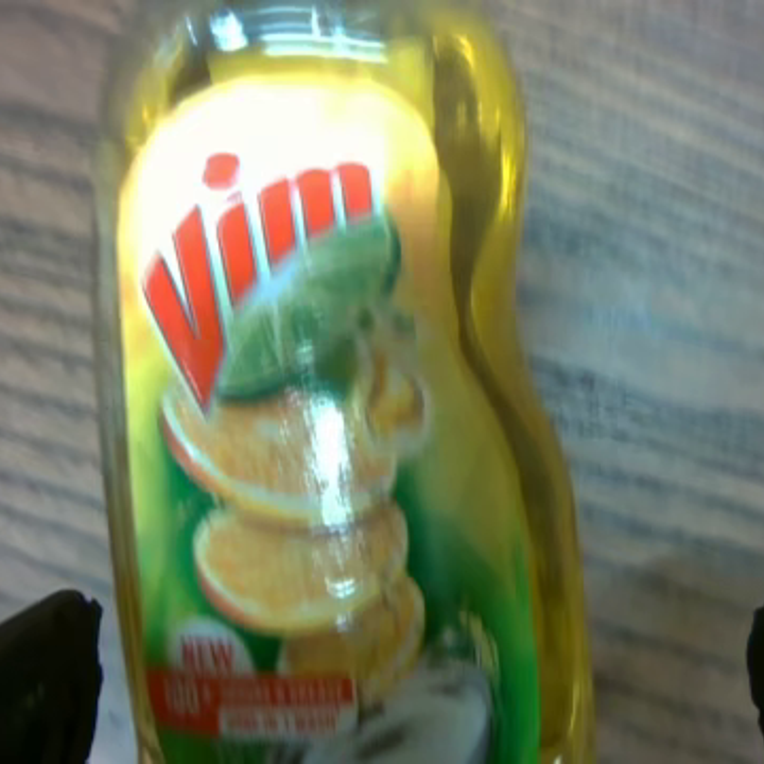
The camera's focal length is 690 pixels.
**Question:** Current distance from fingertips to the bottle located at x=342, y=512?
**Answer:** 29 millimeters.

